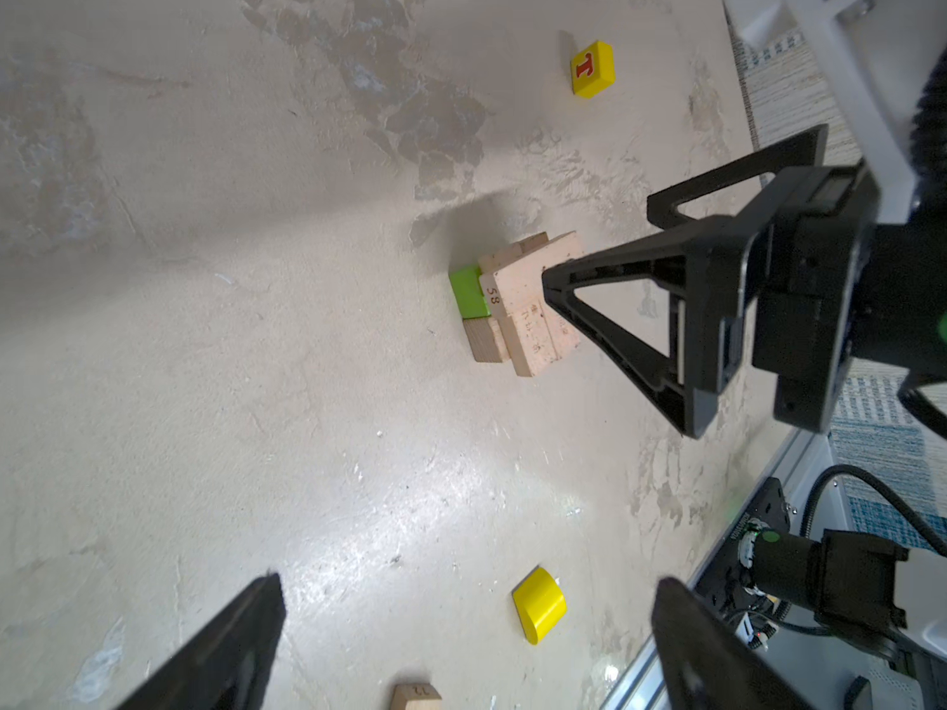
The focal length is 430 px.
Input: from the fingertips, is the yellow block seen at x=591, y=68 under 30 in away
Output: Yes.
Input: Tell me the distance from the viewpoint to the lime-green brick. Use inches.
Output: ~10.7 in.
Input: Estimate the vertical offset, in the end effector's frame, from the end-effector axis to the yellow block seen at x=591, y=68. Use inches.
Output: Up: 4.0 in.
